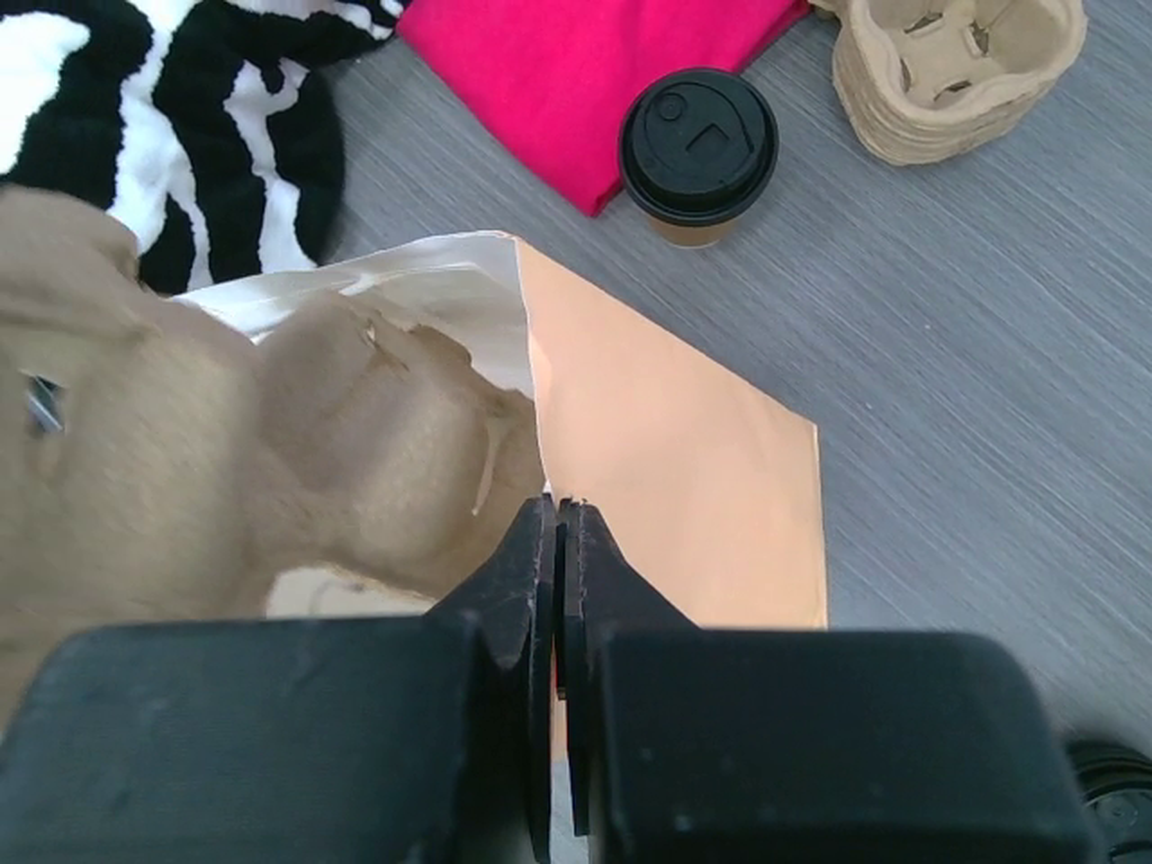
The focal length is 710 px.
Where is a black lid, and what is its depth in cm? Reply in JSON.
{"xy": [697, 135], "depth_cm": 37.9}
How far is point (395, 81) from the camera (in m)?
0.514
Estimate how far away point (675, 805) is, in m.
0.030
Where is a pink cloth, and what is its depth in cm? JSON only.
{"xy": [549, 72], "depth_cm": 47.6}
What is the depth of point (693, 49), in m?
0.464
